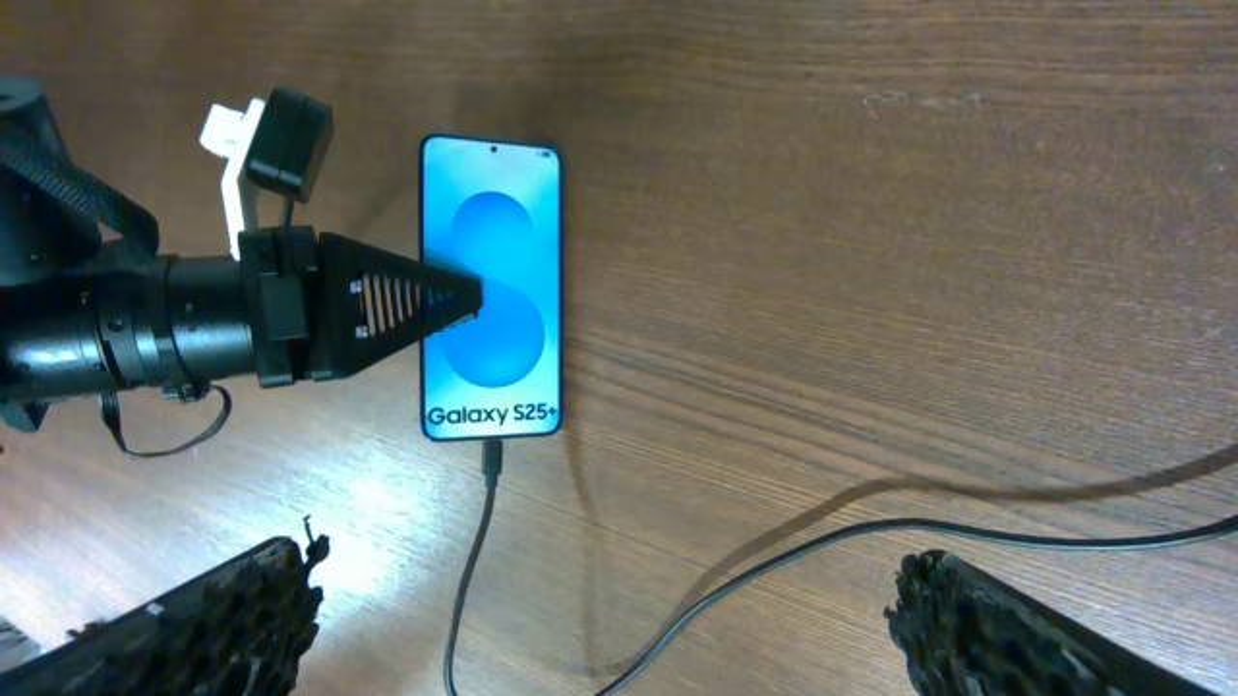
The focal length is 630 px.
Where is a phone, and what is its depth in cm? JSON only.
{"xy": [492, 182], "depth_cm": 33.0}
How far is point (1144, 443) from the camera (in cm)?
24.3
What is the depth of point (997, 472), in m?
0.26
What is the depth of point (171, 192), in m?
0.51
